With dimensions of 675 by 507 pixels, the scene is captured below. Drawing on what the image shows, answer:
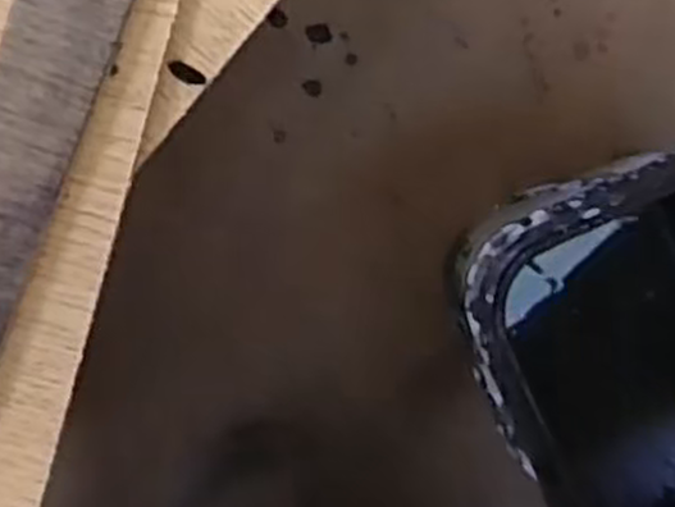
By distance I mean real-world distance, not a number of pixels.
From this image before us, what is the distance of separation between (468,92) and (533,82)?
0.048 m

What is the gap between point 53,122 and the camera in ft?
1.434

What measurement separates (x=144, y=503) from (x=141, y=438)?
0.142 ft

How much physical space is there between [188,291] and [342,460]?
6.14 inches

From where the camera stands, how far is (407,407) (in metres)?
0.714

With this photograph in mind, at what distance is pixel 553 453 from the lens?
1.786 feet

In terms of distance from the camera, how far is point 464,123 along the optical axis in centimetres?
71.5

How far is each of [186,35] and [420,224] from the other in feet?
0.987

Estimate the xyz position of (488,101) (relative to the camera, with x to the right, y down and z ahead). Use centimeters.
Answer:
(10.7, -10.8, 71.5)

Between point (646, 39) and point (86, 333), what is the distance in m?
0.465

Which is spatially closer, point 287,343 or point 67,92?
point 67,92

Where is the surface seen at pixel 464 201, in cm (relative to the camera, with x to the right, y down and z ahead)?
(8.9, -3.7, 71.5)

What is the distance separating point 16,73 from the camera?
433mm

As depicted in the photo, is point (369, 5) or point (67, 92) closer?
point (67, 92)

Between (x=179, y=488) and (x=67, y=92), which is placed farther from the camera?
(x=179, y=488)

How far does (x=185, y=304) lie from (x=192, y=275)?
2.0 cm

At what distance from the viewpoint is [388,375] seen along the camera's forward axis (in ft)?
2.349

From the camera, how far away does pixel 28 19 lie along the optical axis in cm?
43.0

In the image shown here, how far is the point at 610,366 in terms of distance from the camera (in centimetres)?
72.1

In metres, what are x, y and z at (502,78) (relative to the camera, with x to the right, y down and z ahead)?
(0.118, -0.124, 0.715)

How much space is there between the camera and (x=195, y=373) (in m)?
0.722
